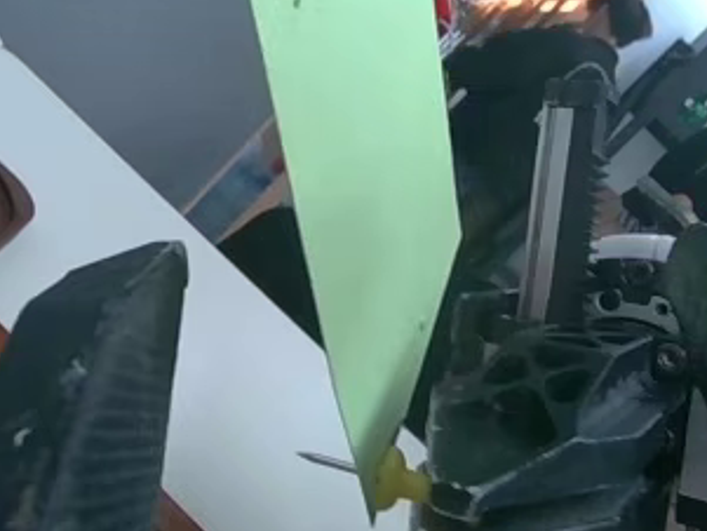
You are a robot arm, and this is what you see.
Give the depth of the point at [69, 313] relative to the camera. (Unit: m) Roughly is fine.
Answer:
About 0.08 meters.
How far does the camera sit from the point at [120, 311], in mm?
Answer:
That's 78 millimeters.
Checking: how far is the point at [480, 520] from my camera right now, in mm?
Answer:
I'd estimate 90 millimeters.
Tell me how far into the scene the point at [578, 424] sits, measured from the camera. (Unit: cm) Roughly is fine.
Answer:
It's roughly 10 centimeters from the lens.
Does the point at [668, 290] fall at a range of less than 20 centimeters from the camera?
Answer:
Yes.
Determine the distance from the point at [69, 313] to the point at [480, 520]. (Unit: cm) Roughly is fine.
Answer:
It comes to 4 centimeters.
